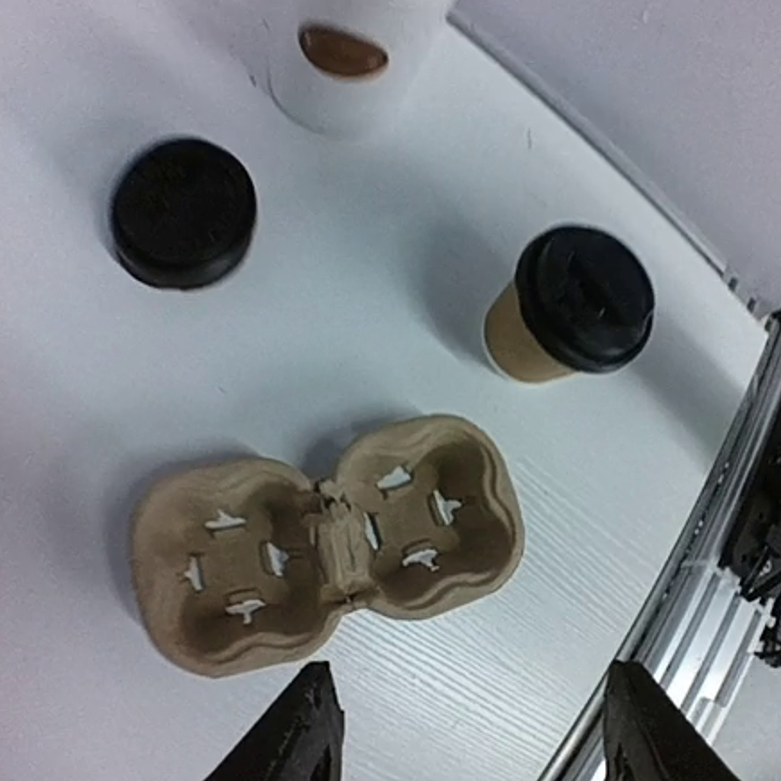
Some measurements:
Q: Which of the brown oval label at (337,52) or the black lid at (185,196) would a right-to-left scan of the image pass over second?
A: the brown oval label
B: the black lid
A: B
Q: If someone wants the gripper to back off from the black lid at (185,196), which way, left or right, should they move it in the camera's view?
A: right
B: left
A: A
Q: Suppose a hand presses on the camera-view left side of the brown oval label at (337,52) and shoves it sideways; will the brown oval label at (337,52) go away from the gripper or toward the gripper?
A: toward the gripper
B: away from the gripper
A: A
